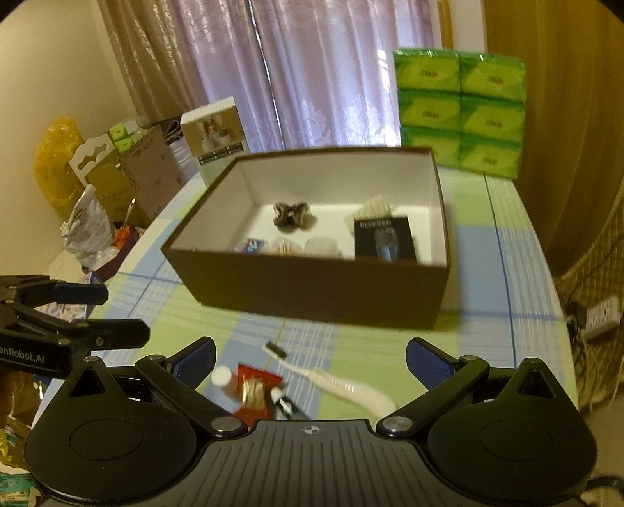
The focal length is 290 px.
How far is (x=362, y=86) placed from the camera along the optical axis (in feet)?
4.073

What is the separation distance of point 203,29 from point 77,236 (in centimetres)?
119.5

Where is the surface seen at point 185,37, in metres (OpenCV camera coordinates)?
(-0.678, -1.243, 1.094)

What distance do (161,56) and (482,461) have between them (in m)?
1.929

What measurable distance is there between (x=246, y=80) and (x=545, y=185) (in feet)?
4.673

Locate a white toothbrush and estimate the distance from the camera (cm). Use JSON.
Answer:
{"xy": [335, 380], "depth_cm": 29.0}

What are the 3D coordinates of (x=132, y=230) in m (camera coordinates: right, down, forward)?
(-0.758, -0.154, 1.066)

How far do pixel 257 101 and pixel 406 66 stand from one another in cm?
115.8

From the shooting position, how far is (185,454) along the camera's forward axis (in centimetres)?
4.4

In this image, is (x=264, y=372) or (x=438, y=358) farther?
(x=264, y=372)

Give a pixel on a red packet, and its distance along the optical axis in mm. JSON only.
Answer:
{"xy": [256, 392], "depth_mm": 277}

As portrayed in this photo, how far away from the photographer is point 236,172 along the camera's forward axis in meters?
0.490

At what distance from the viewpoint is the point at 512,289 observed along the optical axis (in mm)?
323

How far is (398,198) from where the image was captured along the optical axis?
1.532 feet

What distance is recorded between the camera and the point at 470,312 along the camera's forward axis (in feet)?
1.052

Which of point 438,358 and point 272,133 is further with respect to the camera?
point 272,133

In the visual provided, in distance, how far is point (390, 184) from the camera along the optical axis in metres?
0.450

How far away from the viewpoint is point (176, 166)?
133.5cm
